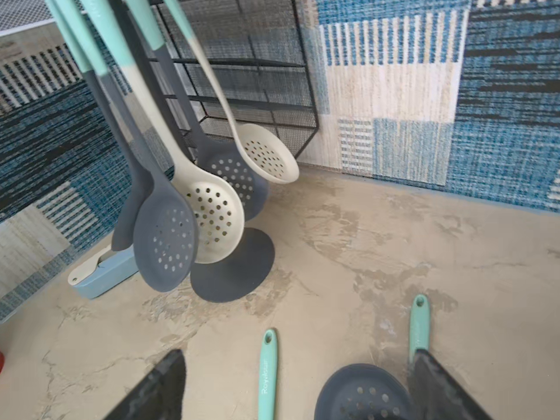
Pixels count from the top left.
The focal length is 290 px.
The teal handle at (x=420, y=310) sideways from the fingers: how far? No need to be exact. right by 14 cm
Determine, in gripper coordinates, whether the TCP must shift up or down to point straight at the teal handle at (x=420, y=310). down
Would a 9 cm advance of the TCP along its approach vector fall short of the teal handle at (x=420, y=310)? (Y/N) Y
